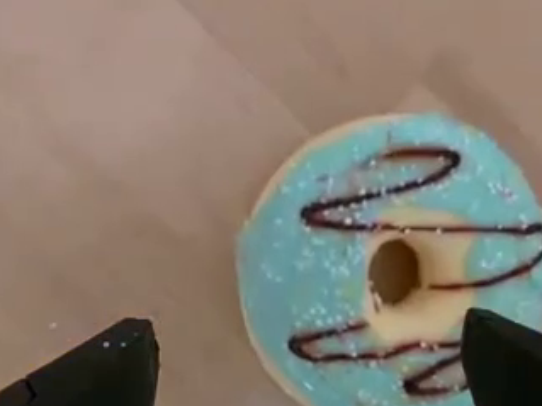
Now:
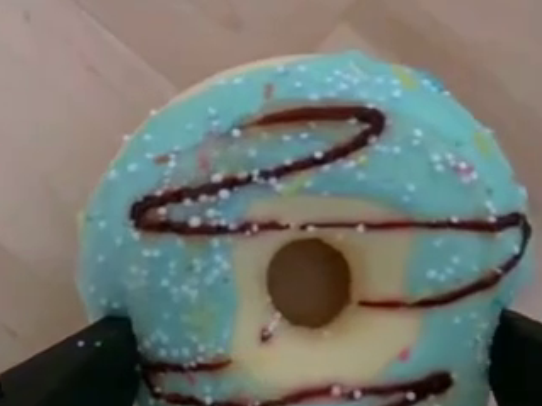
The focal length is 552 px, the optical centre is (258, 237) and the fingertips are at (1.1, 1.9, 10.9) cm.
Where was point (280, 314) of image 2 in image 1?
[377, 293]
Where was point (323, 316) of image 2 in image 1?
[397, 296]
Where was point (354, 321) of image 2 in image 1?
[429, 298]
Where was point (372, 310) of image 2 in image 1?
[439, 290]
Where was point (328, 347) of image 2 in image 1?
[417, 315]
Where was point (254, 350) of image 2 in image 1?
[374, 317]
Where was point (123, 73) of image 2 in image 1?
[263, 108]
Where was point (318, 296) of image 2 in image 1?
[392, 282]
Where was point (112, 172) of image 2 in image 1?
[286, 187]
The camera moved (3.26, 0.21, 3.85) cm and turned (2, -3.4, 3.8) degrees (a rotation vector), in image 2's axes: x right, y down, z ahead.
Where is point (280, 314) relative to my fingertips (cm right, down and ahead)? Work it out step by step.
Match in image 1: (377, 293)
Lens distortion: small
With the camera's turn undone = (377, 293) rotated by (-2, 3.4, -3.8) degrees = (416, 304)
Disparity in x = 416 - 280 = 136 px
Pixels from centre = 416 - 258 = 158 px
Depth = (focal length * move right - pixels from centre * move ahead) / disparity = (552 * 3.26 - 158 * 3.85) / 136 = (1799.52 - 608.3) / 136 = 1191.22 / 136 = 8.8 cm
Right of the camera = (x - centre x) * depth / focal length = (280 - 258) * 8.8 / 552 = 0.4 cm
Down from the camera = (y - centre y) * depth / focal length = (314 - 237) * 8.8 / 552 = 1.2 cm
From the fingertips = (right, down, depth) - fingertips = (0.4, 1.2, 8.8) - (1.1, 1.9, 10.9) = (-0.7, -0.7, -2.1) cm
Would the fingertips close on that exact spot? maybe
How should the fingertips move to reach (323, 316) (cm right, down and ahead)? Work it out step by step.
Match in image 1: (397, 296)
Lens distortion: small
With the camera's turn undone = (397, 296) rotated by (-2, 3.4, -3.8) degrees = (437, 306)
Disparity in x = 437 - 323 = 114 px
Pixels from centre = 437 - 258 = 179 px
Depth = (focal length * move right - pixels from centre * move ahead) / disparity = (552 * 3.26 - 179 * 3.85) / 114 = (1799.52 - 689.15) / 114 = 1110.37 / 114 = 9.7 cm
Right of the camera = (x - centre x) * depth / focal length = (323 - 258) * 9.7 / 552 = 1.1 cm
Down from the camera = (y - centre y) * depth / focal length = (316 - 237) * 9.7 / 552 = 1.4 cm
From the fingertips = (right, down, depth) - fingertips = (1.1, 1.4, 9.7) - (1.1, 1.9, 10.9) = (0.0, -0.5, -1.2) cm
Would the fingertips close on that exact spot? yes
